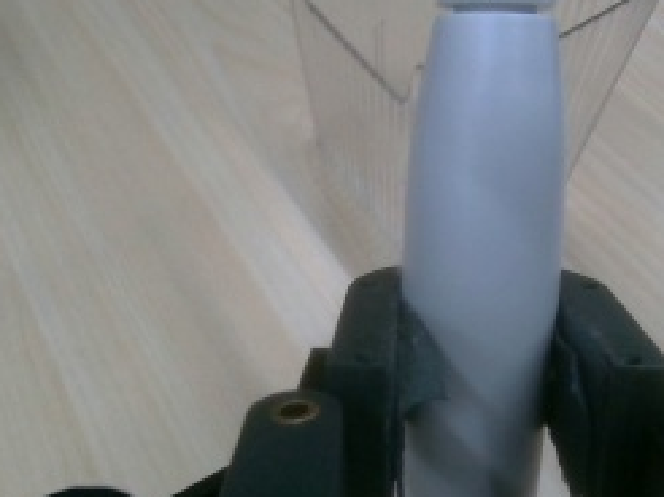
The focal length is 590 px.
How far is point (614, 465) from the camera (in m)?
0.07
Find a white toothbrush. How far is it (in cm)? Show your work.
Pixel: (481, 222)
Endpoints: (402, 272), (559, 278)
Span in pixels = √((559 − 402)² + (278 − 272)²) = 157 px
Physical span ≈ 2.4 cm
Depth = focal length × physical span ÷ span in pixels = 590 × 2.4 ÷ 157 = 9.0 cm
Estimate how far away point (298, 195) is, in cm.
27.6
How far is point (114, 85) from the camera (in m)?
0.31
